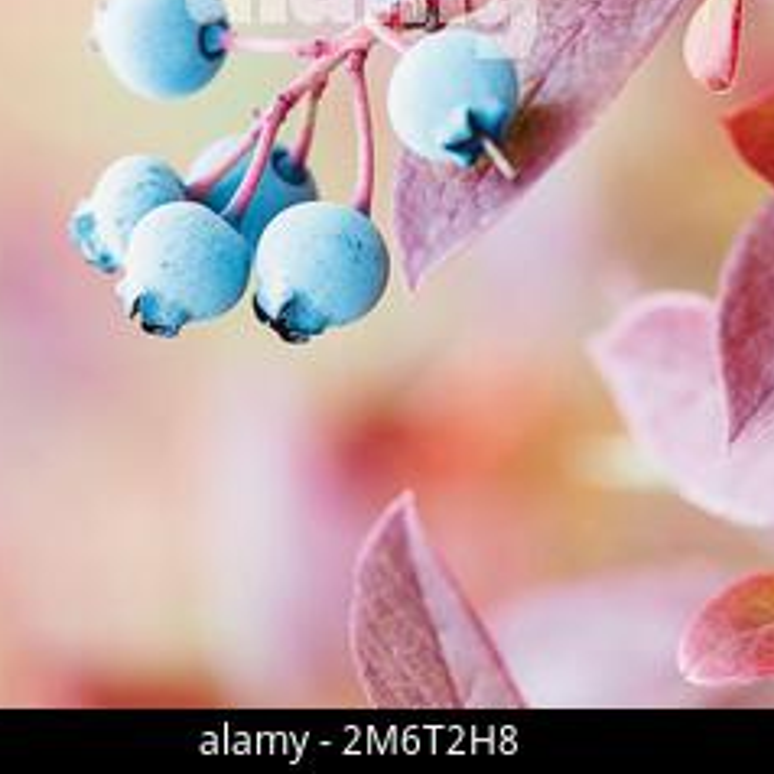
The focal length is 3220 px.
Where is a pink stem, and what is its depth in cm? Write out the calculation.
Pixel: (362, 131)
Opposite edges: (359, 53), (365, 213)
Apparent size = sqrt((365 - 359)^2 + (213 - 53)^2) = 160 px
Physical size: about 1.3 cm
Depth = focal length * physical size / apparent size = 3220 * 1.3 / 160 = 26.2 cm
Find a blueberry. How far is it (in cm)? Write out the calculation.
Pixel: (317, 271)
Opposite edges: (271, 326), (365, 216)
Apparent size = sqrt((365 - 271)^2 + (326 - 216)^2) = 145 px
Physical size: about 1.1 cm
Depth = focal length * physical size / apparent size = 3220 * 1.1 / 145 = 24.4 cm
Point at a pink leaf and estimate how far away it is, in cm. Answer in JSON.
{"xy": [564, 82], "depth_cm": 24.0}
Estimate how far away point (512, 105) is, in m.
0.241
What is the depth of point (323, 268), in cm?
24.5
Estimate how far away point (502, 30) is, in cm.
24.5
